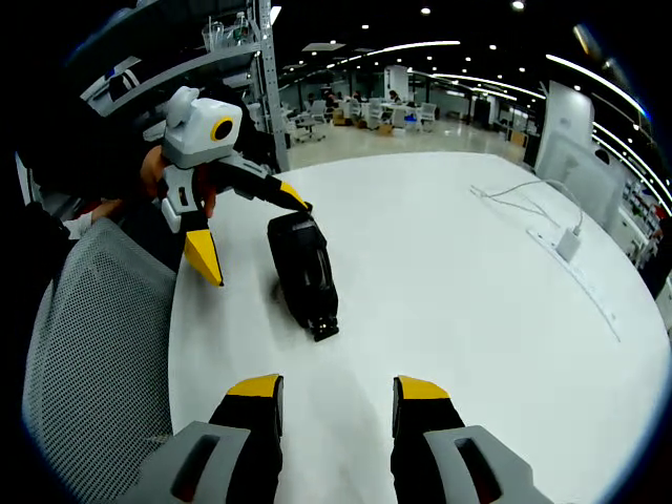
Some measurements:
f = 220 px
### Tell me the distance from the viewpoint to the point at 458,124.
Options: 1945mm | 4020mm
4020mm

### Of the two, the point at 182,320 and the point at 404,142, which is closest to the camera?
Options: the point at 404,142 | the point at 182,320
the point at 182,320

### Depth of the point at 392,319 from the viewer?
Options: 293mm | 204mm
204mm

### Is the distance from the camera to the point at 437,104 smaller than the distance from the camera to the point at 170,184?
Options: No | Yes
No

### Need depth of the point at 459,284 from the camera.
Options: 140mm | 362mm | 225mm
225mm

